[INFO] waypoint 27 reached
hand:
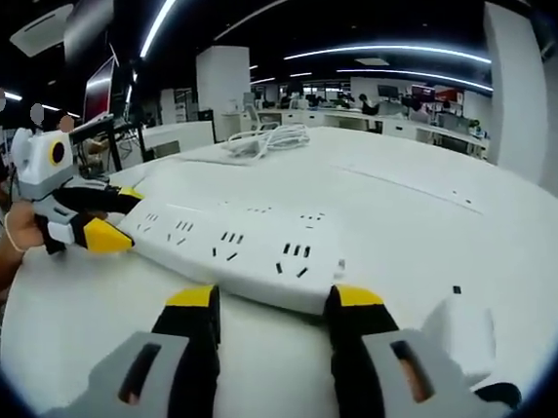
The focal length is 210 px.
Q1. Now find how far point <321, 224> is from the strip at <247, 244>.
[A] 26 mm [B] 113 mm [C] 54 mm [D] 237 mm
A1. [C] 54 mm

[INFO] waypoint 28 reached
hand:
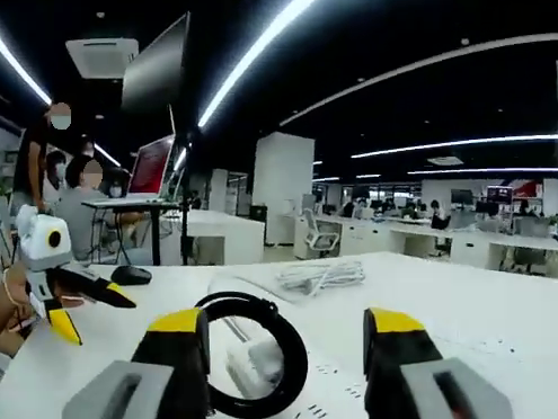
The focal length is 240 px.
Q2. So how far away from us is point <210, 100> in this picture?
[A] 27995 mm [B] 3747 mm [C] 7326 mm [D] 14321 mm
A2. [B] 3747 mm

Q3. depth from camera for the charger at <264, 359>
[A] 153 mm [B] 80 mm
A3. [A] 153 mm

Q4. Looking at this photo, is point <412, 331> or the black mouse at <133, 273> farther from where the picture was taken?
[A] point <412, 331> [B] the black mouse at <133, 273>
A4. [B] the black mouse at <133, 273>

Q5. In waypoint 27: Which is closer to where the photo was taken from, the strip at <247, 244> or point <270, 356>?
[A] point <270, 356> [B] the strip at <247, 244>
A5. [A] point <270, 356>

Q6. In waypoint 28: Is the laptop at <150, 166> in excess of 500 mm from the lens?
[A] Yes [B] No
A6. [A] Yes

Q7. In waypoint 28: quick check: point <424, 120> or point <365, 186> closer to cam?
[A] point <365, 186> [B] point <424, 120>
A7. [B] point <424, 120>

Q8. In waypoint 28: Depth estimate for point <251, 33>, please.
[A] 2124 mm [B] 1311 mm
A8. [A] 2124 mm

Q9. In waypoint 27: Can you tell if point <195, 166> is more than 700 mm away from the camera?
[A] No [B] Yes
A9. [A] No

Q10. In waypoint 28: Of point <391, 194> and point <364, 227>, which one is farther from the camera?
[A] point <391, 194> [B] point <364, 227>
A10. [A] point <391, 194>

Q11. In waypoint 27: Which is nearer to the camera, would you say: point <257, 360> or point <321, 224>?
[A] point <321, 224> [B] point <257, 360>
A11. [B] point <257, 360>

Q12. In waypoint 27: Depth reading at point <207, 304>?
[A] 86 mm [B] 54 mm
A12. [A] 86 mm

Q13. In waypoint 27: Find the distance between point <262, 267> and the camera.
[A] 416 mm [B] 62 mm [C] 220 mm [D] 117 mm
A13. [D] 117 mm

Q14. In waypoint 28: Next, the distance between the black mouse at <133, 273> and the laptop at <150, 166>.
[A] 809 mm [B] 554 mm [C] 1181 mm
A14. [B] 554 mm

